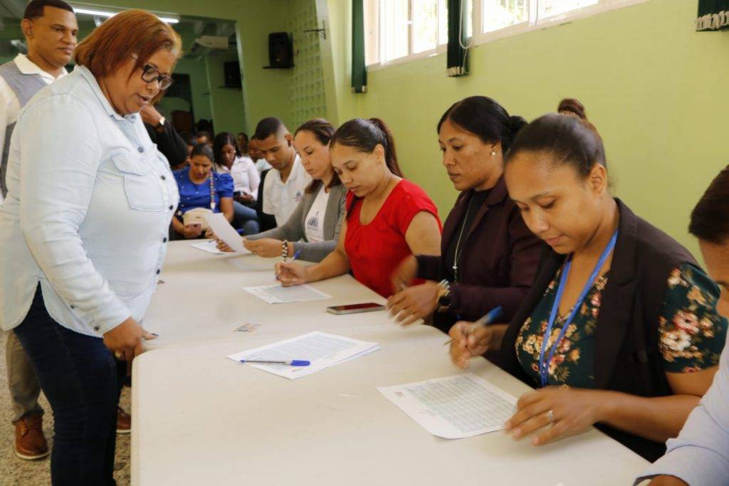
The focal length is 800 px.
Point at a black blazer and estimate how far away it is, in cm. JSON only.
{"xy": [619, 317], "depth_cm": 131.6}
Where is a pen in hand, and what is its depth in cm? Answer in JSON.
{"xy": [481, 323], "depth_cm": 157.3}
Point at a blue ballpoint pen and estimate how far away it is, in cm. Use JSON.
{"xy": [285, 362], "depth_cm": 154.4}
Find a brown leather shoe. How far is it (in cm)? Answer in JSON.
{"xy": [30, 437], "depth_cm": 234.7}
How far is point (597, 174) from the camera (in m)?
1.417
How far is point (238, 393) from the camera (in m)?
1.424
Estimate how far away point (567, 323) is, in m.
1.408
